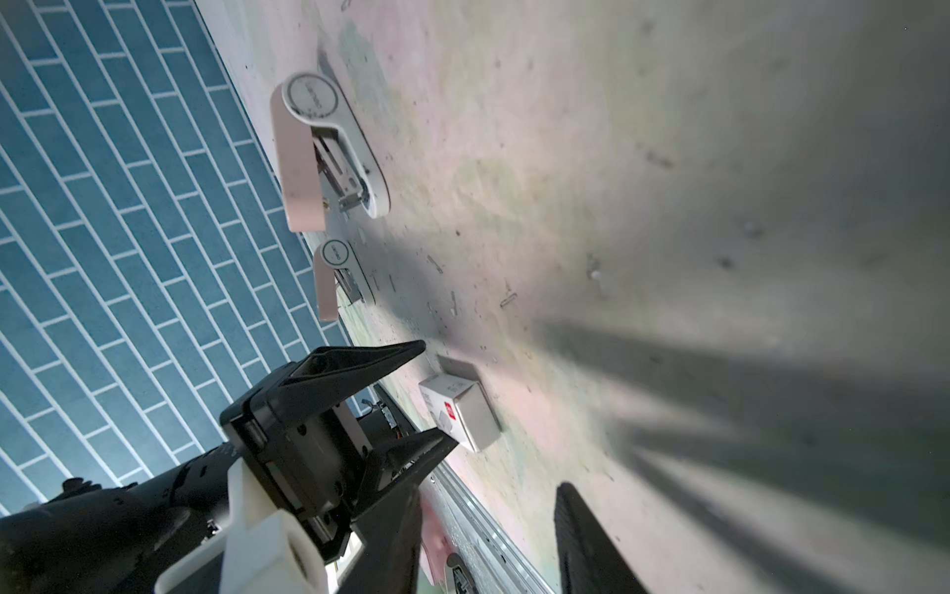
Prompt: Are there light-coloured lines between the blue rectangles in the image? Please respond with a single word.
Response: Yes

Prompt: State whether the larger open stapler seen at 349,129 appears left or right of the gripper.
Response: left

Prompt: Gripper aimed at the box seen at 463,416, within 1.8 cm? Reply YES or NO.
Response: NO

Prompt: How much lateral travel brings the tool tip in line with the smaller-looking open stapler seen at 337,258? [cm] Just the number. Positive means right.
Response: -12.5

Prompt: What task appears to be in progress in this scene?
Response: Possibly refilling staplers

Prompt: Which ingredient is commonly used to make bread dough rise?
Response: Yeast

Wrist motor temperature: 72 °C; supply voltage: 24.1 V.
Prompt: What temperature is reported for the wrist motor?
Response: The wrist motor temperature is reported as 72 °C.

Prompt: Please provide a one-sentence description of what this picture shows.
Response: A robot's black gripper is seen near a small white box and two pink and white devices on a pale, mottled surface beside a blue brick-patterned area.

Prompt: How far is the larger open stapler seen at 349,129 displaced vertically from the end effector's aim, in the end effector frame? [cm] Just the number. Count down as positive.
Response: -8.8

